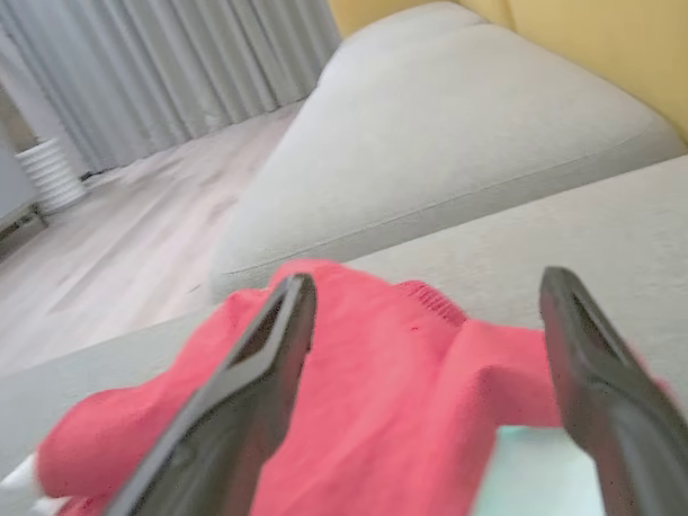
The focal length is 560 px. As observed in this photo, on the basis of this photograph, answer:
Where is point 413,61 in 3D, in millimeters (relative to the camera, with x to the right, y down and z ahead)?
(150, -419, 1170)

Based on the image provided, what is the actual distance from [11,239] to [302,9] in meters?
2.077

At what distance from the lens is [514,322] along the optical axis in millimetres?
270

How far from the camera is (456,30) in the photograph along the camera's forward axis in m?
1.469

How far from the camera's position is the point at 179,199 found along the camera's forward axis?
8.181 feet

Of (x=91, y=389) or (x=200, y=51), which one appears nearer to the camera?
(x=91, y=389)

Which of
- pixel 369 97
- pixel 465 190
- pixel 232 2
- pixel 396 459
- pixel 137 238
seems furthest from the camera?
pixel 232 2

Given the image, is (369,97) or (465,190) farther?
(369,97)

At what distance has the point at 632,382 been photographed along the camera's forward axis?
0.247ft

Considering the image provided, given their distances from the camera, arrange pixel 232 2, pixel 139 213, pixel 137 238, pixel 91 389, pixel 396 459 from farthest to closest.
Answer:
pixel 232 2 > pixel 139 213 > pixel 137 238 > pixel 91 389 > pixel 396 459

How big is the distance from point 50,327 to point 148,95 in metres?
2.428

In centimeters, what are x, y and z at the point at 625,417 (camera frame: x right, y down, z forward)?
(3.8, 2.2, 7.1)

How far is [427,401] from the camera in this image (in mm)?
214

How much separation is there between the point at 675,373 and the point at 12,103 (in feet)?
12.071

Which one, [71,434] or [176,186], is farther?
[176,186]

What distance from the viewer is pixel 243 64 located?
3646 millimetres

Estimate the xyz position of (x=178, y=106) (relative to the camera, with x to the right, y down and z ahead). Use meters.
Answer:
(-1.068, -0.992, 3.798)

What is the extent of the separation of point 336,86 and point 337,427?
1114 mm

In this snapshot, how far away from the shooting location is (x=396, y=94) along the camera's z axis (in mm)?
927

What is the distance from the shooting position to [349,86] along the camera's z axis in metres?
1.165

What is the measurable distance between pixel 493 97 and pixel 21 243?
2.834 m

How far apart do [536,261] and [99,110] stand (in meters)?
4.030

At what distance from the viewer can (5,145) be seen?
9.493 ft
